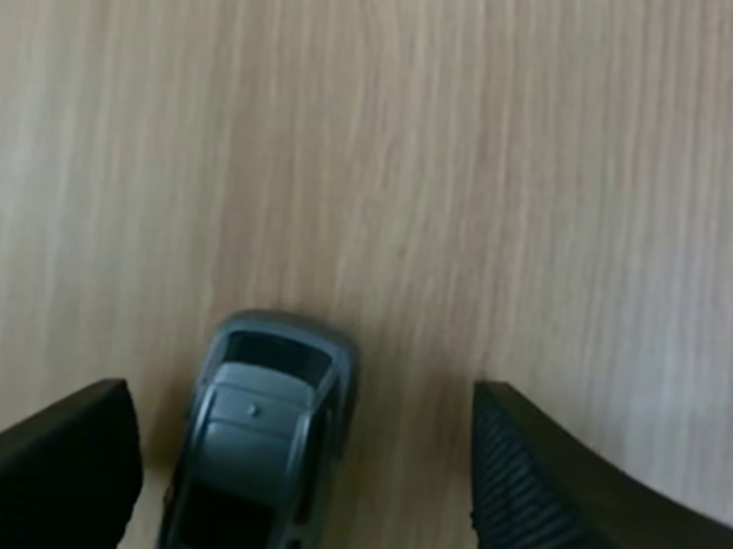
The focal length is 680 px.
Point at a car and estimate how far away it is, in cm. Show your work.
Position in the image: (247, 496)
Edge pixels: (176, 464), (324, 504)
Size in the image = √((324 − 176)² + (504 − 464)²) = 153 px
Real size ≈ 2.4 cm
Depth = focal length × real size / size in the image = 680 × 2.4 / 153 = 10.7 cm
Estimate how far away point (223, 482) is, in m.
0.100
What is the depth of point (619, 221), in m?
0.122
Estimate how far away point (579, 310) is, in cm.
12.2
